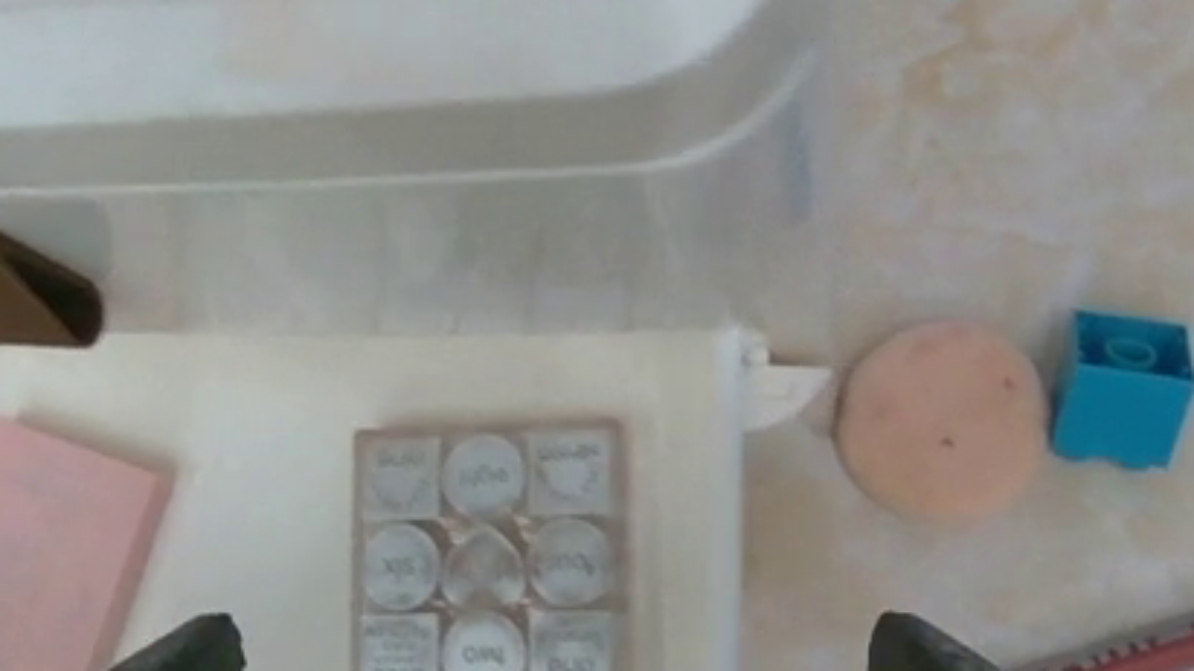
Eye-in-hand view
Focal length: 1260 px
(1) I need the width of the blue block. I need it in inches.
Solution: To grasp the blue block, the gripper must open about 1.4in.
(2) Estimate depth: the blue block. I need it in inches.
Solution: Looking through the camera, the blue block is about 13.1in away.
